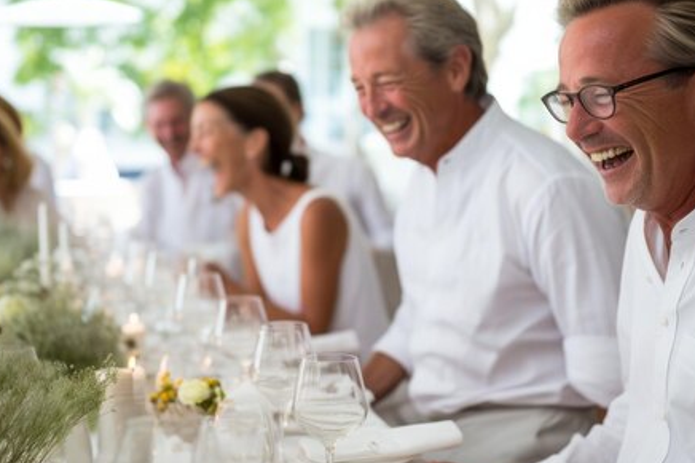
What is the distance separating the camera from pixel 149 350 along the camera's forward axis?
9.99 ft

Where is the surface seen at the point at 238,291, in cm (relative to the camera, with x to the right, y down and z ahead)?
(-33, 18, 405)

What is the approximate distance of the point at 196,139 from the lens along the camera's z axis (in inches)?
168

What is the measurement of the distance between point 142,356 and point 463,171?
32.2 inches

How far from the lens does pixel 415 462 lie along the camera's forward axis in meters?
2.14

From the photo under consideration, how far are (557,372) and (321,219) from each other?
4.12ft

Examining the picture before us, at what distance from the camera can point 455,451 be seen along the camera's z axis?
2.76 m

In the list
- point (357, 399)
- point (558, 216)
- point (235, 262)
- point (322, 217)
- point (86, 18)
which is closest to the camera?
point (357, 399)

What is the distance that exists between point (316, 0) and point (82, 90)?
3.27m

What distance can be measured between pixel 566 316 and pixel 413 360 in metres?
0.52

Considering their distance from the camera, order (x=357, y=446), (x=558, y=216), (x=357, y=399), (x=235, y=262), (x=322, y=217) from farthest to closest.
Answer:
(x=235, y=262) → (x=322, y=217) → (x=558, y=216) → (x=357, y=446) → (x=357, y=399)

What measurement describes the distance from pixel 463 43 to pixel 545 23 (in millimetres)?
6577

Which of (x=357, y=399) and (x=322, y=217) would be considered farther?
(x=322, y=217)

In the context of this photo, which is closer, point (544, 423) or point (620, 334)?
point (620, 334)

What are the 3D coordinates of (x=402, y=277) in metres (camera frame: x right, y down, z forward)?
(0.13, 0.11, 3.20)

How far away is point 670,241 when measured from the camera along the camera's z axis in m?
2.02

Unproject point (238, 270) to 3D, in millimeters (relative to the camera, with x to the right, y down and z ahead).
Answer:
(-421, 150, 5093)

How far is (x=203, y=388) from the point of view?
2.04m

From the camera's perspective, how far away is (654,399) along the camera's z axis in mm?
1976

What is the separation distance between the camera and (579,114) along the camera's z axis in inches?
76.9

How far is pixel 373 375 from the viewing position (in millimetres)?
3193

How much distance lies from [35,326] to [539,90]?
9.87 m

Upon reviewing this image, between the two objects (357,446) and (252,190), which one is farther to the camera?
(252,190)
